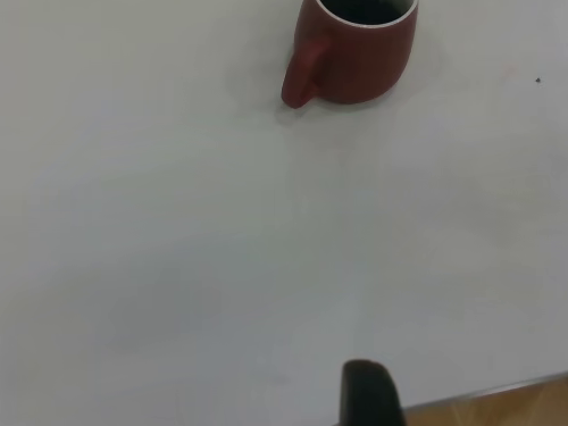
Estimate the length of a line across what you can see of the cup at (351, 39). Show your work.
Physical size ≈ 8.9 cm
Edge pixels: (294, 39), (412, 39)
Apparent size = 412 - 294 = 118 px
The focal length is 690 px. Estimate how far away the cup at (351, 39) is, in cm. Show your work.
Depth = focal length · physical size / apparent size = 690 · 8.9 / 118 = 52.0 cm
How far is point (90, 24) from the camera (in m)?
0.611
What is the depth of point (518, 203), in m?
0.540
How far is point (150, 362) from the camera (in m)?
0.484
